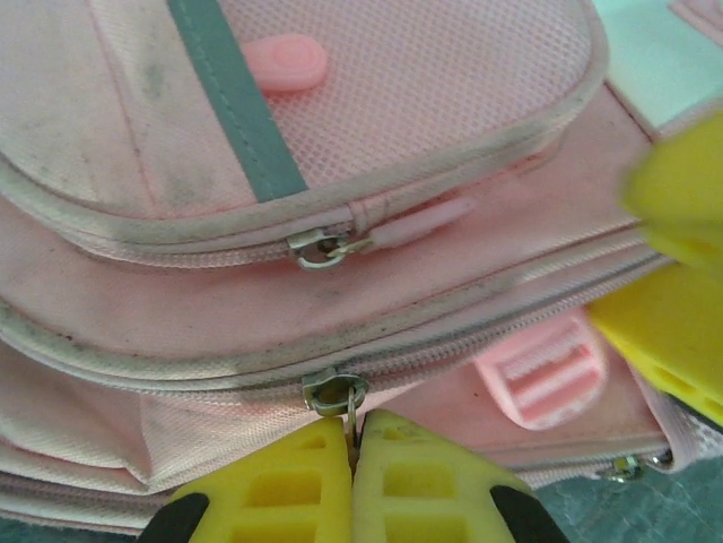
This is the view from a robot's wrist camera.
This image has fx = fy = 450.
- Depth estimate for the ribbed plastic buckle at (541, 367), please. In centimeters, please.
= 13.3
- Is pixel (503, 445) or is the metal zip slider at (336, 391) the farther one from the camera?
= pixel (503, 445)
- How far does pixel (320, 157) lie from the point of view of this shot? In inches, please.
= 3.6
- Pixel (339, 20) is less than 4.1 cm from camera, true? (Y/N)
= N
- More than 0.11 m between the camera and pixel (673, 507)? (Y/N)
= Y
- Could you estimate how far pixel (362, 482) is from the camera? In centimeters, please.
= 6.4
